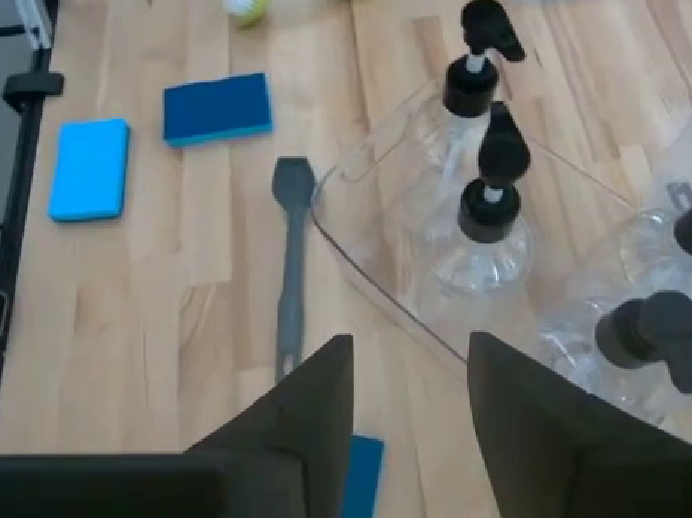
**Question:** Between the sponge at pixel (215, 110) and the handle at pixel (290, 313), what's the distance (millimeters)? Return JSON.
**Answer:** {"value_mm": 223}

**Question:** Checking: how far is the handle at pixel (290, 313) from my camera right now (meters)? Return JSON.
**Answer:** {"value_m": 0.408}

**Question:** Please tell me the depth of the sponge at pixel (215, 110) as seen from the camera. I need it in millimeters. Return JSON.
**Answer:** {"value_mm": 475}

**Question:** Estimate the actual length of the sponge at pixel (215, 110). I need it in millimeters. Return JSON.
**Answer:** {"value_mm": 104}

